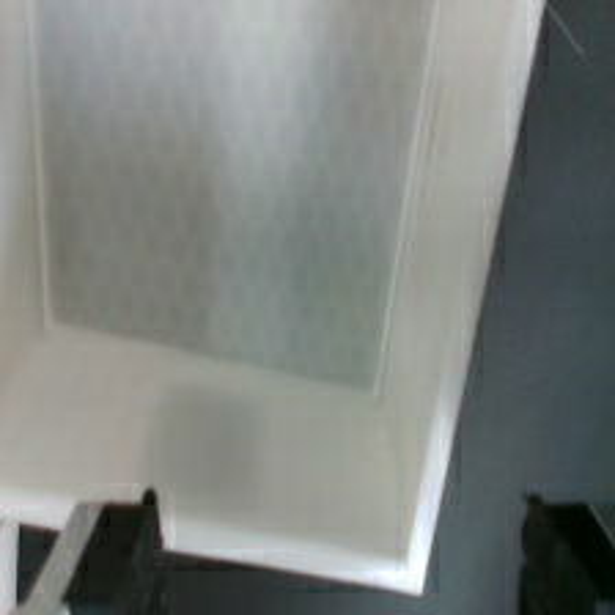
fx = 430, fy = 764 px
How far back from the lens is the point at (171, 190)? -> about 4.6 inches
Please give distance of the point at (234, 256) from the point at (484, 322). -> about 3.0 inches
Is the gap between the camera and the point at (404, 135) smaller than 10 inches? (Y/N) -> Y
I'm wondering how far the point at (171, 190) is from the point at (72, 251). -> about 1.2 inches
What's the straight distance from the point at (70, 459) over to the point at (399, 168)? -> about 3.7 inches
